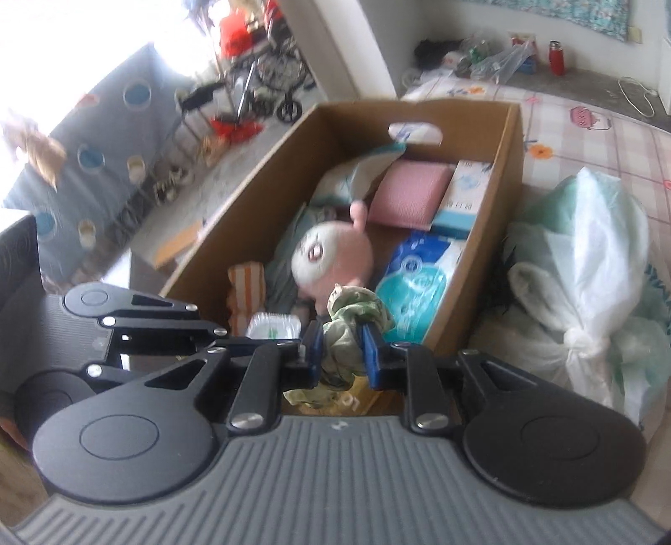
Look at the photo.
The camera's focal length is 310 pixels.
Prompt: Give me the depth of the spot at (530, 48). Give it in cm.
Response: around 116.8 centimeters

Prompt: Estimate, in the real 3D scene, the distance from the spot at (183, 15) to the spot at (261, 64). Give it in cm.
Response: around 112.9 centimeters

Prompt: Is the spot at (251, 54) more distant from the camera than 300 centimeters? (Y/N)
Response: N

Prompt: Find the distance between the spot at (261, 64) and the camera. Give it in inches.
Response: around 68.5 inches

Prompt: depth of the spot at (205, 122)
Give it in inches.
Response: around 87.8 inches

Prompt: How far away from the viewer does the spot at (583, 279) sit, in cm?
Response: around 18.9 centimeters

